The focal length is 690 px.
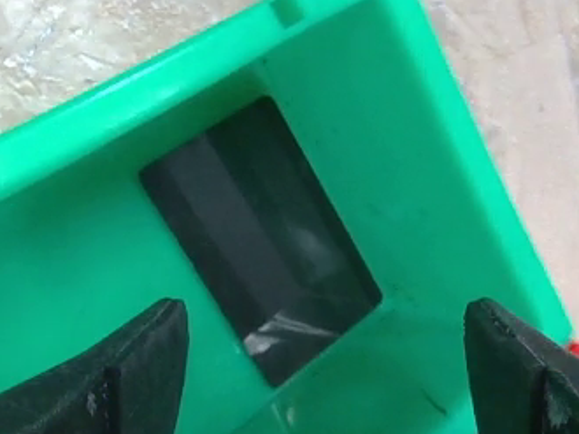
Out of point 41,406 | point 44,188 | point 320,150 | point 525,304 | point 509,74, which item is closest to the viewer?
point 41,406

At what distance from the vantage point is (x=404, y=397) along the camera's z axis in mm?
191

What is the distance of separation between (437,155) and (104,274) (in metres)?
0.10

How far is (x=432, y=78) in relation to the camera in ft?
0.55

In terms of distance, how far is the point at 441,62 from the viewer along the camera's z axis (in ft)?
0.55

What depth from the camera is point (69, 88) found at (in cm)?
21.0

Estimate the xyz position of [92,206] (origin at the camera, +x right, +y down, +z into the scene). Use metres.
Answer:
(-0.059, -0.003, 0.209)

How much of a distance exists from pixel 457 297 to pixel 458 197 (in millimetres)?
42

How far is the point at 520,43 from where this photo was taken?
28.9 centimetres

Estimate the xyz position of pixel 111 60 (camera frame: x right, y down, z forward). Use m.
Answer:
(-0.054, -0.047, 0.215)

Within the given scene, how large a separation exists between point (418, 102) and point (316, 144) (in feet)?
0.19

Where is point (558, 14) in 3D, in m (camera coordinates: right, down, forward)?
(0.119, -0.089, 0.300)

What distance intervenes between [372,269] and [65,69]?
4.70 inches

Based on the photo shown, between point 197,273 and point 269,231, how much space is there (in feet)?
0.09

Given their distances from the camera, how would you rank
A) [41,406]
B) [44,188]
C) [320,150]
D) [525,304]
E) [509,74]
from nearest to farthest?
[41,406] → [525,304] → [44,188] → [320,150] → [509,74]

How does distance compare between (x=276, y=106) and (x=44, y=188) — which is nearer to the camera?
(x=44, y=188)

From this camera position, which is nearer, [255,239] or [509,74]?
[255,239]

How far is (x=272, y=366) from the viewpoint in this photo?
0.23 metres

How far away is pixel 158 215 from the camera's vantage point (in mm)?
218

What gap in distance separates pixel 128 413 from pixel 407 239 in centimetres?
12.2

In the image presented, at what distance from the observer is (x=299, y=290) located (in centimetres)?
23.5

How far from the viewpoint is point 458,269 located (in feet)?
0.64
